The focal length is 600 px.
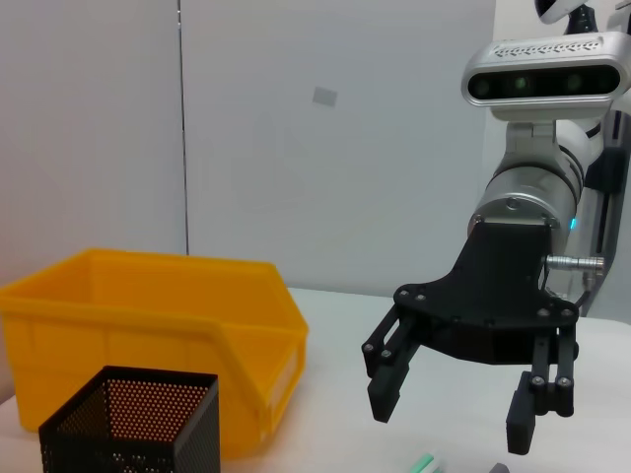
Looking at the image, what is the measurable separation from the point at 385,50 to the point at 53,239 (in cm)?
44.0

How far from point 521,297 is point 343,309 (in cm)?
45.1

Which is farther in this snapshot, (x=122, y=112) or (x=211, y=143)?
(x=211, y=143)

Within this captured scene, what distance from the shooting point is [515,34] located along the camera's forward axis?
2.279m

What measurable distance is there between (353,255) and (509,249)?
0.480 metres

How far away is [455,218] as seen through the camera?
774 millimetres

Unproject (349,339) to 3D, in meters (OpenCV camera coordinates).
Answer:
(0.045, 0.111, 0.665)

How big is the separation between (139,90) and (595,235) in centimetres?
168.3

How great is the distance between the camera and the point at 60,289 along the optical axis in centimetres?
51.6

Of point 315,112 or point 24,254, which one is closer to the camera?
point 24,254

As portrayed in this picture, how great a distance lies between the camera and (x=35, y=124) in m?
0.549

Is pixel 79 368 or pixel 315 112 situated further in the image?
pixel 315 112

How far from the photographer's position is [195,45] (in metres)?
0.782

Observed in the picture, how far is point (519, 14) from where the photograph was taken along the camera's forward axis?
7.420ft

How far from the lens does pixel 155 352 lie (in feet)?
1.394

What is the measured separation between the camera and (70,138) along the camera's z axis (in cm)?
59.6

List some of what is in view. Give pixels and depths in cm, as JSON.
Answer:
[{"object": "holder", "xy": [129, 425], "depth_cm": 36.8}, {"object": "bin", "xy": [149, 315], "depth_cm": 41.4}]

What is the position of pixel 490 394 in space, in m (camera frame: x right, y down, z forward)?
(0.166, 0.142, 0.553)
